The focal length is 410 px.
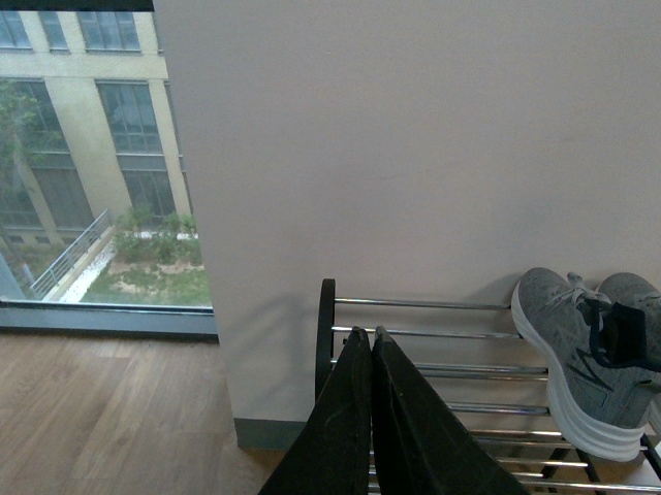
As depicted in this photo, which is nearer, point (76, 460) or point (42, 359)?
point (76, 460)

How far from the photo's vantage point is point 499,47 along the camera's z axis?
0.442m

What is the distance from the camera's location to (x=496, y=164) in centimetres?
51.4

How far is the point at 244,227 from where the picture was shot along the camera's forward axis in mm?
581

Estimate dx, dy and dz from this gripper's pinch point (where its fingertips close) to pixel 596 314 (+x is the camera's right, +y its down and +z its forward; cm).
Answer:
(27.5, 4.3, 33.3)

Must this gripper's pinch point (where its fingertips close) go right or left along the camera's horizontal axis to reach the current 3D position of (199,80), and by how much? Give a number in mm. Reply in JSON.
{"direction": "left", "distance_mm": 159}

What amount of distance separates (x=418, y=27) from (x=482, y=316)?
1.364 feet

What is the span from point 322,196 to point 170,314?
0.966 metres

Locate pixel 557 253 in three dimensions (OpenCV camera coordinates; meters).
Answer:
(0.317, 0.000, 0.571)

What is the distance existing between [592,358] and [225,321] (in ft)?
1.677

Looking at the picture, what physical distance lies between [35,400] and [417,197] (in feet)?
3.706

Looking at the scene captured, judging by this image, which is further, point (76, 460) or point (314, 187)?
point (76, 460)

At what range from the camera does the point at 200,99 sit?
48.7 centimetres

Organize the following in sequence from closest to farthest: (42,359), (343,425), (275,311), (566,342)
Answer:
(343,425) < (566,342) < (275,311) < (42,359)

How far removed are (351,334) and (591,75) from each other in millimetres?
510

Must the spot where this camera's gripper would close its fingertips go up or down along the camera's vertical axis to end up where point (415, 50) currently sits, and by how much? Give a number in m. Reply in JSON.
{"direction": "up", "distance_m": 0.244}

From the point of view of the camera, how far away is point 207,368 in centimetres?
116.7

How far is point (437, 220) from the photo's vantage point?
0.556m

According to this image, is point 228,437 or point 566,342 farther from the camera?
point 228,437

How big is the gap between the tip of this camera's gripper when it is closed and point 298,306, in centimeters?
55.3

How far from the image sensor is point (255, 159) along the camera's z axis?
0.526 metres

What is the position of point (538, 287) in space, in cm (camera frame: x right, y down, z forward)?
(27.4, 4.5, 53.8)

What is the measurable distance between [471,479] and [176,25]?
0.509 metres

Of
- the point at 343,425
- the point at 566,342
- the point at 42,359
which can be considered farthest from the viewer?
the point at 42,359

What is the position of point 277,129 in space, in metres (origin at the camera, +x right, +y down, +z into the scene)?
(-0.064, -0.152, 0.504)

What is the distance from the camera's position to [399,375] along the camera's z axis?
0.078m

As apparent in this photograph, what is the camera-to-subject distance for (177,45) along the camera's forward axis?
454 millimetres
